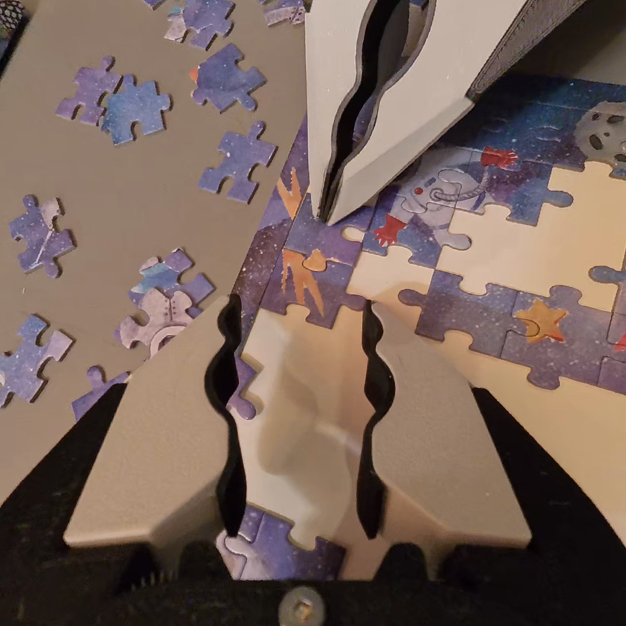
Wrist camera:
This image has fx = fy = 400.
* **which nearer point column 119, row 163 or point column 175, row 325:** point column 175, row 325
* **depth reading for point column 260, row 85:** 202 millimetres
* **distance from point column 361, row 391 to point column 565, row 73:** 160 millimetres
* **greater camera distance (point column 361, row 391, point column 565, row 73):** point column 565, row 73
